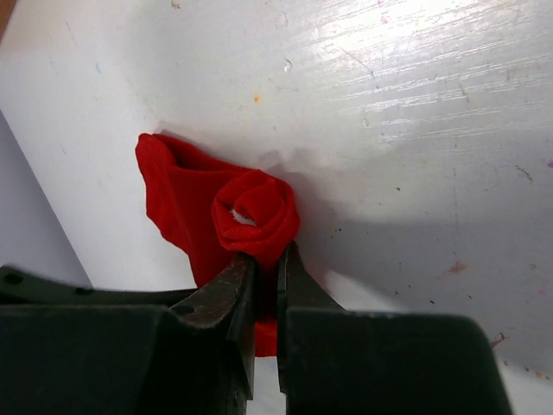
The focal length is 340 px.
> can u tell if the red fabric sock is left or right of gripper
left
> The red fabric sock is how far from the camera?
about 6.5 in
